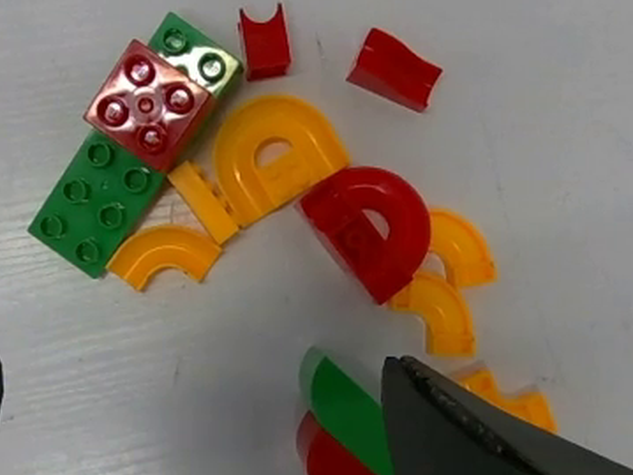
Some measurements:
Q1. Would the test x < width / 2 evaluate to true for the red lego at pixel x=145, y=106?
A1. yes

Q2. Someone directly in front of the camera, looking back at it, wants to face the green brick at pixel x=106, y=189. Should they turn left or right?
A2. right

